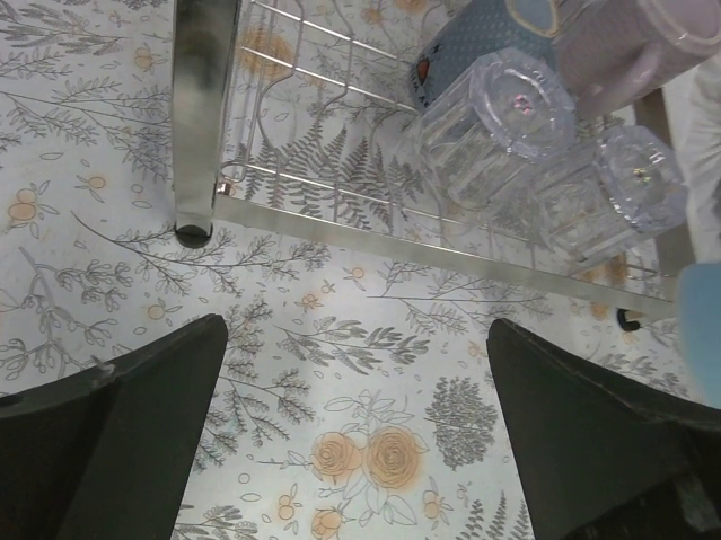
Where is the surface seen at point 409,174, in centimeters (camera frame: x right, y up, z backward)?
(4.0, 7.8, -36.0)

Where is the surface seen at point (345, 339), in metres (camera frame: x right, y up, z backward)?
(-0.010, -0.048, -0.298)

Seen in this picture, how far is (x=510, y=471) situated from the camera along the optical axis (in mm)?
314

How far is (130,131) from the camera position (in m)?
0.286

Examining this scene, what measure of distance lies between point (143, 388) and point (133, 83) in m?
0.272

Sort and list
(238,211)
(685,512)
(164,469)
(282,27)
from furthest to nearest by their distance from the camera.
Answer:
(282,27) → (238,211) → (164,469) → (685,512)

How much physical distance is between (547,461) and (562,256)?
20.9 centimetres

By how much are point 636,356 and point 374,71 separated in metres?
0.347

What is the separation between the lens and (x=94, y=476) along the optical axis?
8.0cm

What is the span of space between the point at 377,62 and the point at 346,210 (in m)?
0.149

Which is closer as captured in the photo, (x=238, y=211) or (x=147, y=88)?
(x=238, y=211)

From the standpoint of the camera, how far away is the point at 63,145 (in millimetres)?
268

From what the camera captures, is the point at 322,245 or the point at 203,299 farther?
the point at 322,245

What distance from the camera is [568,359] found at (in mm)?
106

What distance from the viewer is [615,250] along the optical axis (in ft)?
0.868

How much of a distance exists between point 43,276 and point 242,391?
129mm

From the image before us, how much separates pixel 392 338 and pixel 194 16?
0.227 meters

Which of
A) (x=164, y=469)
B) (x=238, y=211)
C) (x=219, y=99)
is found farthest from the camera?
(x=238, y=211)

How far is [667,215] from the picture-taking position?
244mm

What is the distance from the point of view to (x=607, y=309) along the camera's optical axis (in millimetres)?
399

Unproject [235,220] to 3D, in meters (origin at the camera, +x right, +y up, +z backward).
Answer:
(-0.069, 0.027, -0.241)

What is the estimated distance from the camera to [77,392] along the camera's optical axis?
3.28 inches

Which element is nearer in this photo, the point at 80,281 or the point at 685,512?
the point at 685,512
